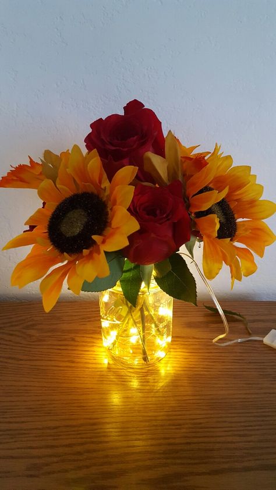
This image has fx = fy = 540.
nearest pick (the clear wire, the yellow petal near 173,158):
The yellow petal.
longest side of the yellow petal near 173,158:
4.8 cm.
the dark sunflower center near 77,222 ↔ the flower stem near 144,334 distance:
19.8 cm.
